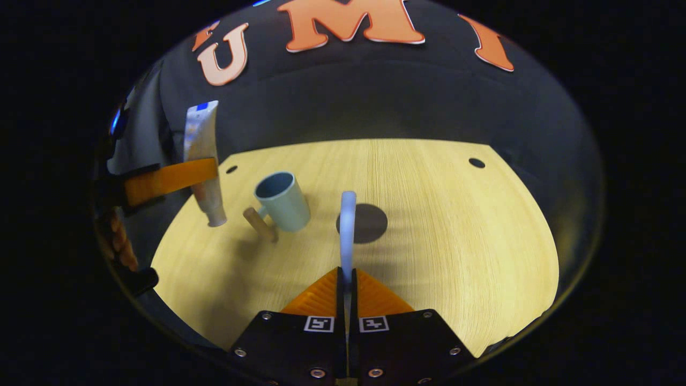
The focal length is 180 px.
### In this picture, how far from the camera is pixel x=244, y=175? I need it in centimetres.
The camera is 47.7 centimetres from pixel x=244, y=175.

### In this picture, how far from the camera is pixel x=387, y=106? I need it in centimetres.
The camera is 41.8 centimetres from pixel x=387, y=106.

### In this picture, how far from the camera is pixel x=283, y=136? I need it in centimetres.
The camera is 56.8 centimetres from pixel x=283, y=136.

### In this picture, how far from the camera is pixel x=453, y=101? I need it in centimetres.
The camera is 33.7 centimetres from pixel x=453, y=101.

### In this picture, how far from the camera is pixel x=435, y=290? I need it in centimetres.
The camera is 17.3 centimetres from pixel x=435, y=290.

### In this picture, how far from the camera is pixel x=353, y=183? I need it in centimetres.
The camera is 36.6 centimetres from pixel x=353, y=183.

